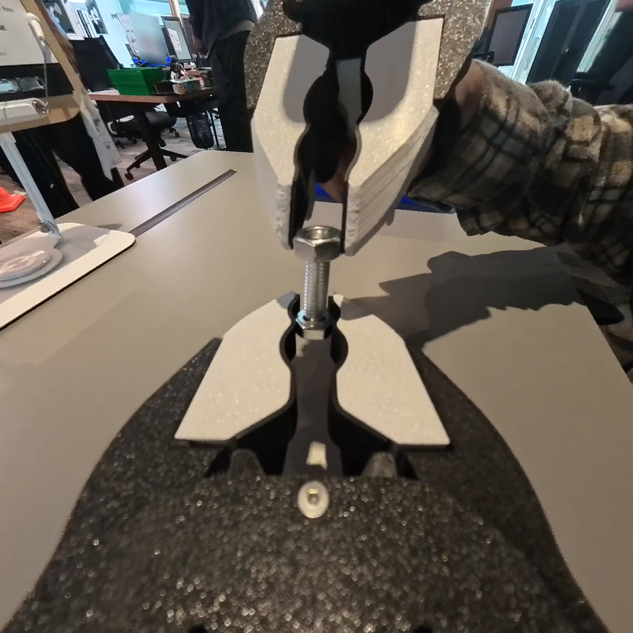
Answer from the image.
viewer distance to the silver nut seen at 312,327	11.0 centimetres
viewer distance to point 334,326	11.8 centimetres
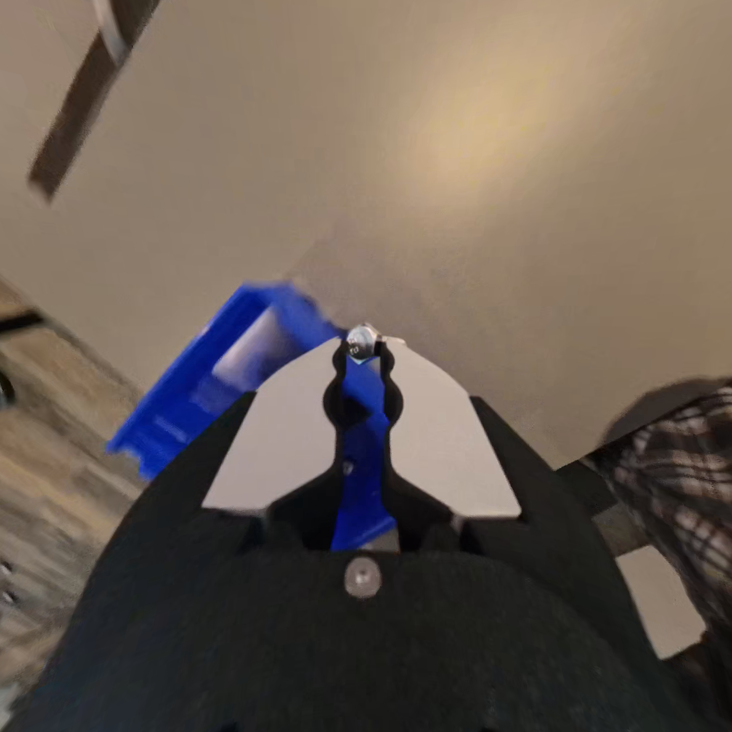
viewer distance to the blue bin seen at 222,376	35.2 centimetres
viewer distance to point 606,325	30.7 centimetres
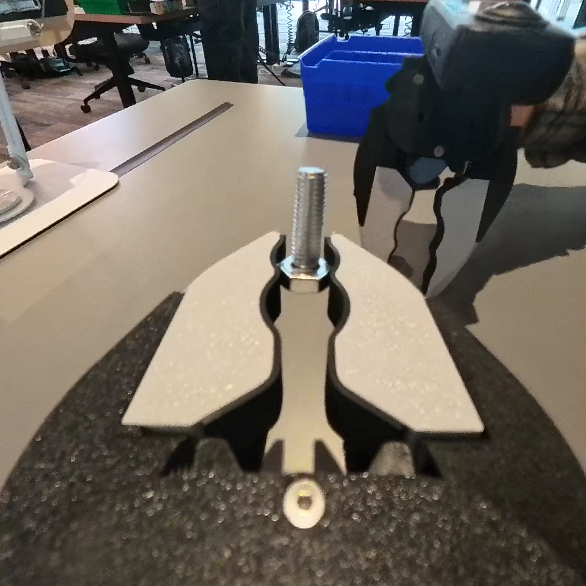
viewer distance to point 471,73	12.1 centimetres
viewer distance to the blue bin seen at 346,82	45.0 centimetres
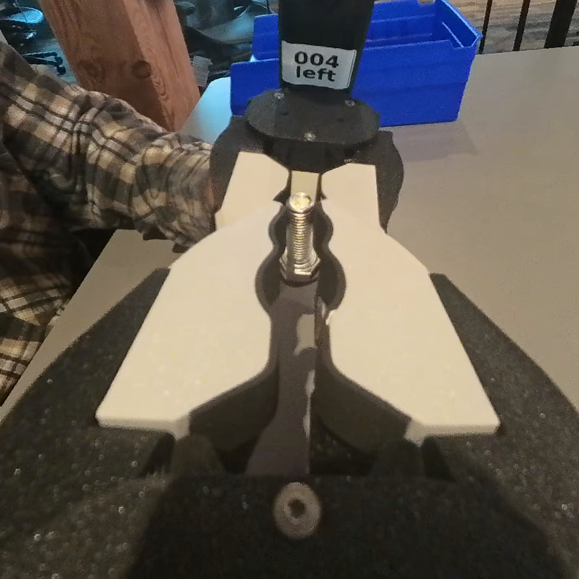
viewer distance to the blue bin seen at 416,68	41.5 centimetres
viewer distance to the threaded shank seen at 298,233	14.0 centimetres
